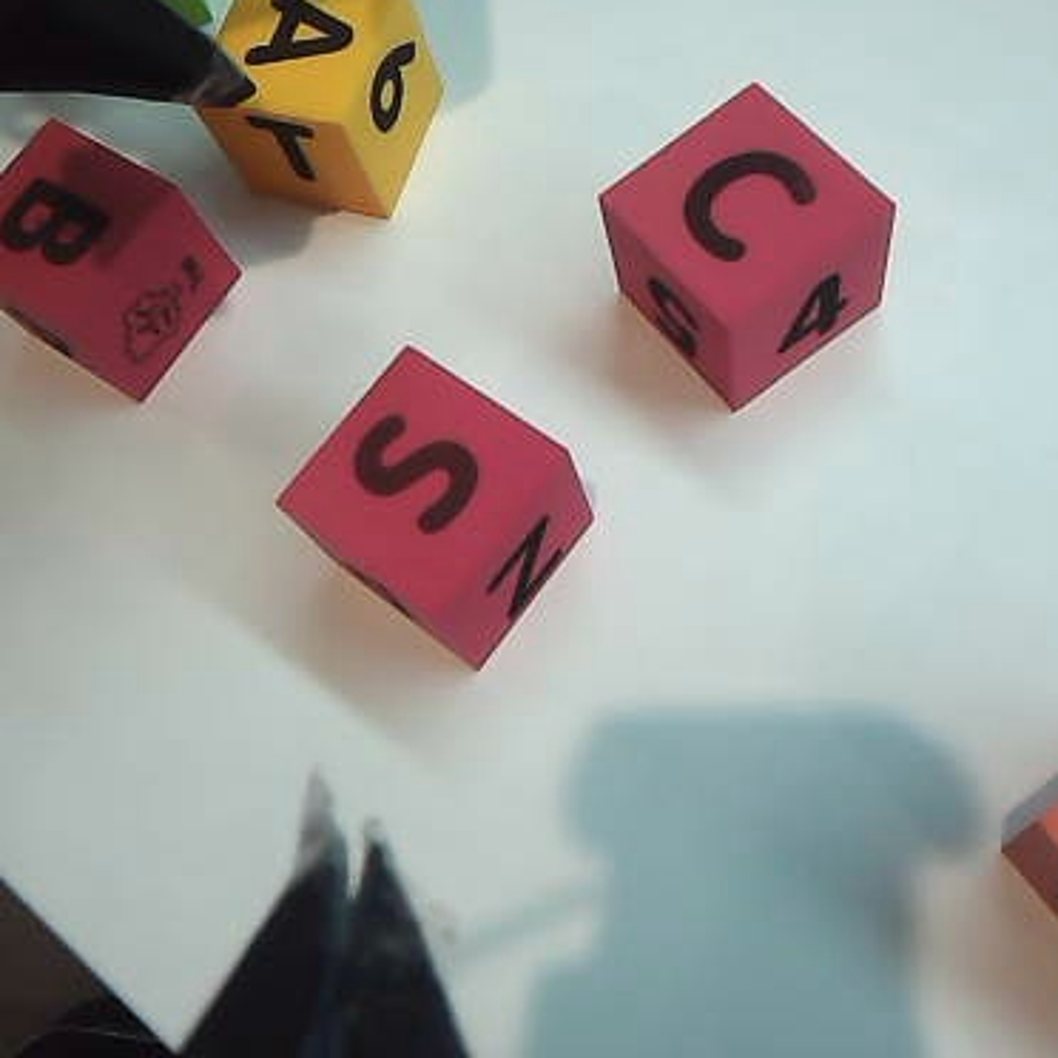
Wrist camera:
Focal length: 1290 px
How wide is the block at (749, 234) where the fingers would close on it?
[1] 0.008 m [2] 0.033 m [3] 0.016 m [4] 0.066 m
[4]
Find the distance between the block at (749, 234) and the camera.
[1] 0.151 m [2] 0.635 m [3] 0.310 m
[3]
